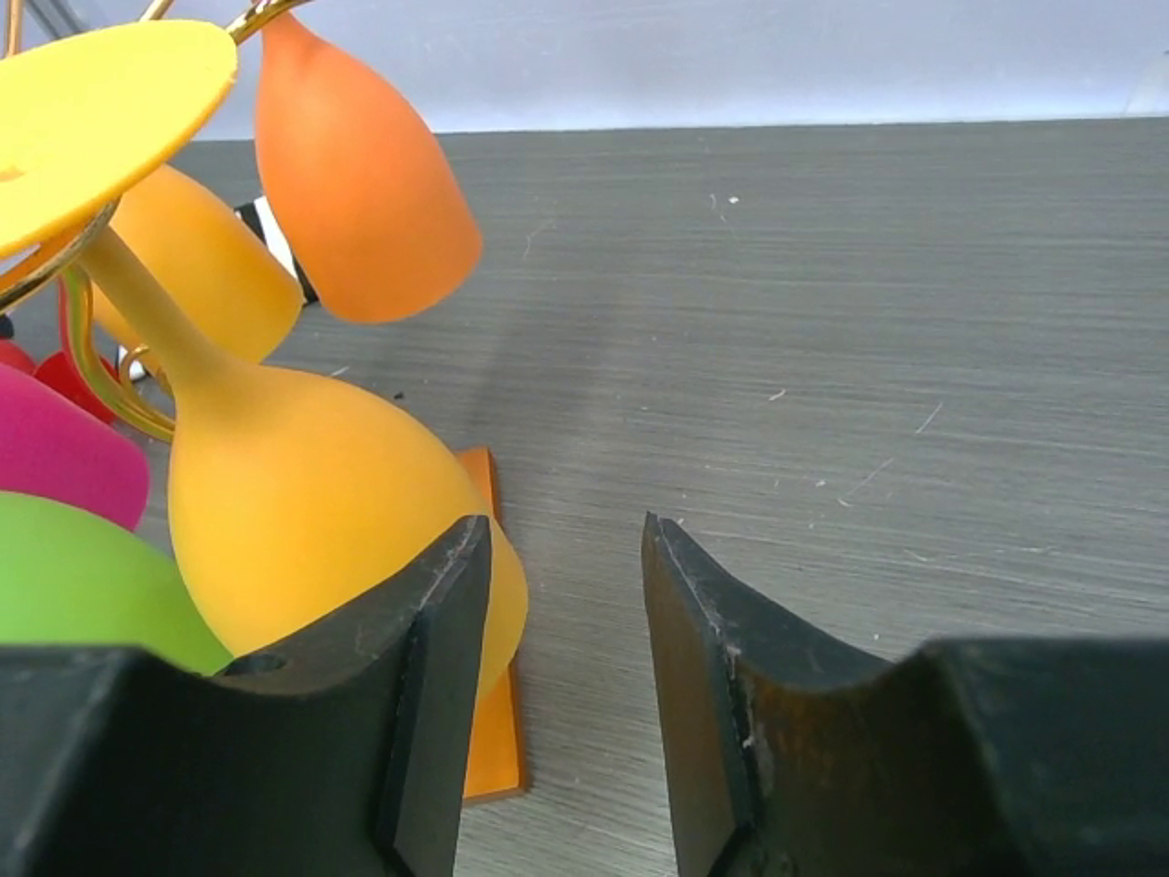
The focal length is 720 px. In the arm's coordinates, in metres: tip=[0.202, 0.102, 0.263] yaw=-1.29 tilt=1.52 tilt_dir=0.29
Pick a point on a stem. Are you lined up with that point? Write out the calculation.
Stem: pixel (192, 360)
Going straight down, the gripper lands at: (682, 788)
Error right in the image ≈ -0.071 m
Error up in the image ≈ 0.029 m
Image right, in the arm's axes = (cos(yaw), sin(yaw)) = (cos(-1.29), sin(-1.29)) = (0.277, -0.961)
Image up, in the arm's axes = (-sin(yaw), cos(yaw)) = (0.961, 0.277)
Move = error right × image right + error up × image up = -0.071 × (0.277, -0.961) + 0.029 × (0.961, 0.277) = (0.008, 0.076) m
Target = tip + move = (0.202, 0.102) + (0.008, 0.076) = (0.210, 0.178) m
Length of the move = √(0.008² + 0.076²) = 0.076 m
Lined up (within 0.02 m)? 0.076 ≥ 0.02, so no
